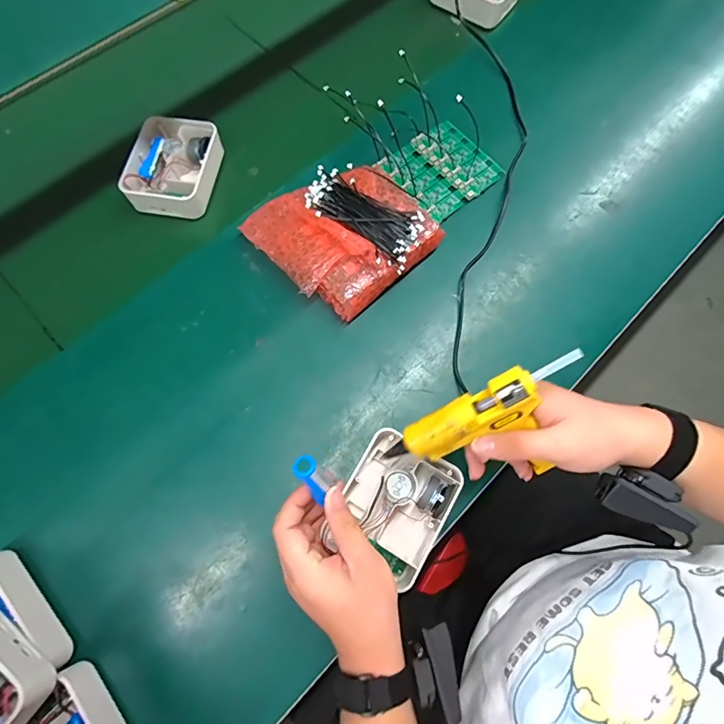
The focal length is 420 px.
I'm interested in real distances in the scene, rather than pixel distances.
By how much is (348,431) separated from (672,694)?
321 millimetres

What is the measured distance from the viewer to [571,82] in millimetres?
622

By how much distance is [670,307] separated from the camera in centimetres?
133.1

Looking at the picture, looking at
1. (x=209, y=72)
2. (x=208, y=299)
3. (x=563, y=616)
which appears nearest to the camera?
(x=563, y=616)

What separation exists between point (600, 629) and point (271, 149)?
64.7 cm

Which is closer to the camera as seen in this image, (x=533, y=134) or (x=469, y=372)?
(x=469, y=372)

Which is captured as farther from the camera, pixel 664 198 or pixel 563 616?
pixel 664 198

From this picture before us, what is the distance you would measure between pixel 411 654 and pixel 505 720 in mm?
91

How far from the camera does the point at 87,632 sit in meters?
0.41

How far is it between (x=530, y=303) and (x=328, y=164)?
322 mm

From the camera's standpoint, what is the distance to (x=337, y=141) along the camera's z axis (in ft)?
1.83

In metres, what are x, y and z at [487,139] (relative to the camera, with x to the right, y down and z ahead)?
(0.174, -0.307, 0.585)

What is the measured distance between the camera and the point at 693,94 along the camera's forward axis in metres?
0.63

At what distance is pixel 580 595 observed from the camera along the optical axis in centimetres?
39.0

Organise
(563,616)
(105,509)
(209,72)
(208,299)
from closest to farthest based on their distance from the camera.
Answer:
1. (563,616)
2. (105,509)
3. (208,299)
4. (209,72)

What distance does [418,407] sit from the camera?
0.48 meters

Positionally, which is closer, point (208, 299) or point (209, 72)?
point (208, 299)

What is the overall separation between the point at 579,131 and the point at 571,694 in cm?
66.0

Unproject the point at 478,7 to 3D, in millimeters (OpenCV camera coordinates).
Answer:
(183, -558, 665)

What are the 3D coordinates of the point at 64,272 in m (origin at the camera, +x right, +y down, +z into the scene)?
(-0.382, -0.115, 0.545)

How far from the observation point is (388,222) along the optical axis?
488mm

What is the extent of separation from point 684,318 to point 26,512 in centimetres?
165.1

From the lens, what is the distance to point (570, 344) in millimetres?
510
